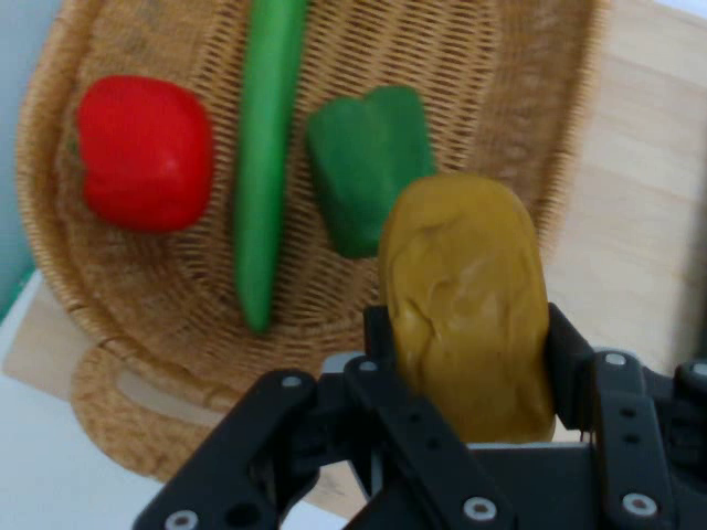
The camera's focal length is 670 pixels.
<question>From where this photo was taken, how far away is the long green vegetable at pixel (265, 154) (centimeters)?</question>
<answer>36.5 centimeters.</answer>
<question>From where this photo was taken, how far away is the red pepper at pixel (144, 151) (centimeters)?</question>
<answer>32.6 centimeters.</answer>
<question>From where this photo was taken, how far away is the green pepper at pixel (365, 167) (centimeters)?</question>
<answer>32.4 centimeters.</answer>
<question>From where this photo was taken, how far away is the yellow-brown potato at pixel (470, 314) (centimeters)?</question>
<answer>16.9 centimeters.</answer>
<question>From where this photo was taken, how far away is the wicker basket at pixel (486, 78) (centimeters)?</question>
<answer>40.1 centimeters.</answer>
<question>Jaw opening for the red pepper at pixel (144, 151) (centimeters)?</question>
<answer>6.4 centimeters.</answer>
